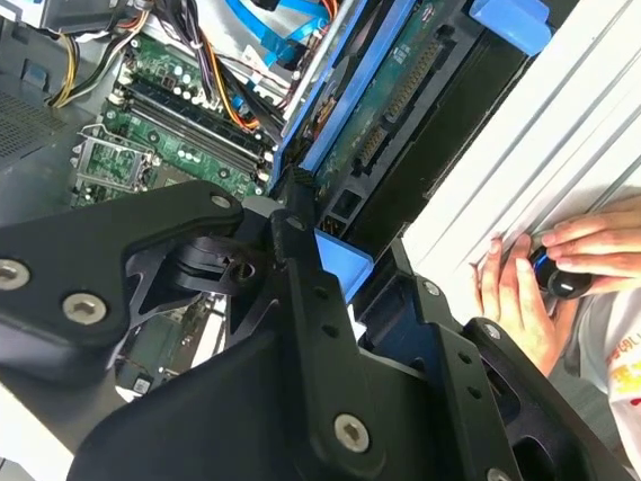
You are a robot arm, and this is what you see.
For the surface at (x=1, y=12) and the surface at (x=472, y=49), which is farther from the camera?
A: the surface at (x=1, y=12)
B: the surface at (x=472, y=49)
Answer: A
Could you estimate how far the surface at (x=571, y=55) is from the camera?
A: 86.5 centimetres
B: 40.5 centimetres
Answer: B
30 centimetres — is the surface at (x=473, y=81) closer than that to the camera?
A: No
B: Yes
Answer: B
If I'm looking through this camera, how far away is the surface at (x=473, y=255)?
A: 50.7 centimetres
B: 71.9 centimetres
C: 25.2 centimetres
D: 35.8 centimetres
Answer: A
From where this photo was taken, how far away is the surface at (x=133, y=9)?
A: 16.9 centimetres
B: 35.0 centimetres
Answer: B
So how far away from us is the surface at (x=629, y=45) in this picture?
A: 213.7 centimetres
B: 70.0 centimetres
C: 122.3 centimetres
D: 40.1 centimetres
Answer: D
